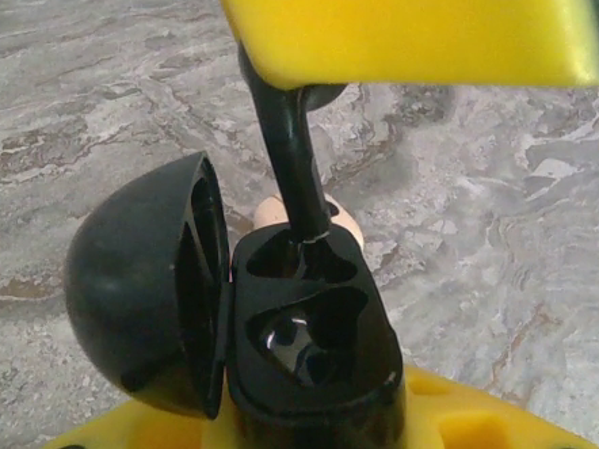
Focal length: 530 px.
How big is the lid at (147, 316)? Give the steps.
Physical span: about 3.0 cm
Edge pixels: (147, 174), (147, 403)
Apparent span = 403 - 174 = 229 px
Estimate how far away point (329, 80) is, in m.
0.061
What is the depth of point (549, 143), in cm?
38.0
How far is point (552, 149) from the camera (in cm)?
37.4
